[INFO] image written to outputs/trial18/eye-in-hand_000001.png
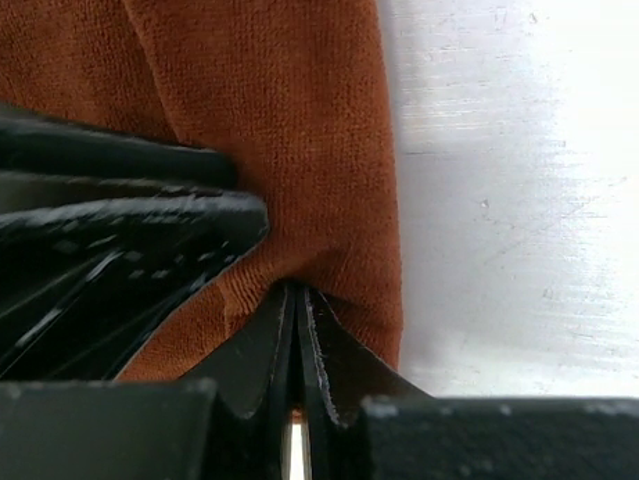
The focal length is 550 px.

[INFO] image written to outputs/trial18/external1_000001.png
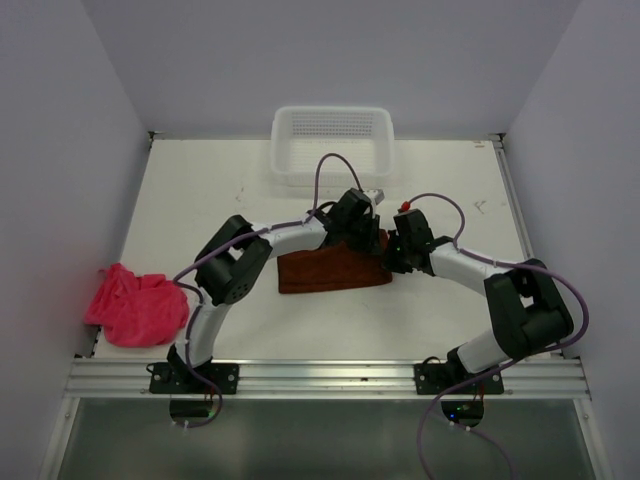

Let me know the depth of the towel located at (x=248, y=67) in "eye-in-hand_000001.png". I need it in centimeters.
11.7 centimeters
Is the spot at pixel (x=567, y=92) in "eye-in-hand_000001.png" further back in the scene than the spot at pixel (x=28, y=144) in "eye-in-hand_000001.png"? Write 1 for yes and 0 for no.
1
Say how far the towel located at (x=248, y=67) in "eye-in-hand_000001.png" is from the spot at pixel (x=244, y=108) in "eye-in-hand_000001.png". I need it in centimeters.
0.9 centimeters
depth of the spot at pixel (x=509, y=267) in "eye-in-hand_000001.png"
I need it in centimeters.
13.8 centimeters
